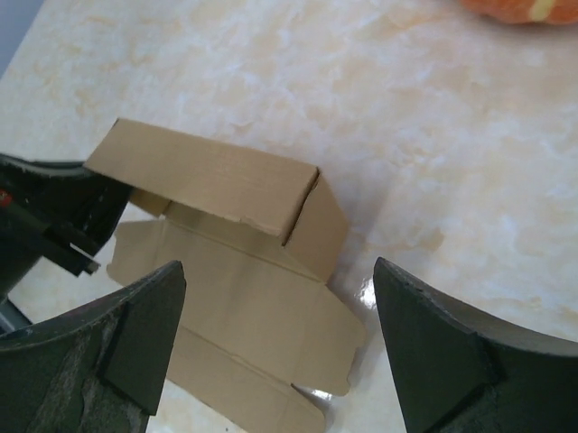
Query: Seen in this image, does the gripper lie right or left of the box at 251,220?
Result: right
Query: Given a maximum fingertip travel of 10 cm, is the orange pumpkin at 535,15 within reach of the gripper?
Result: no
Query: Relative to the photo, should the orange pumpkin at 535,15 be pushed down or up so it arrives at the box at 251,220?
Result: down
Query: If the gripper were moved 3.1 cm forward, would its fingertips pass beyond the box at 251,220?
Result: no
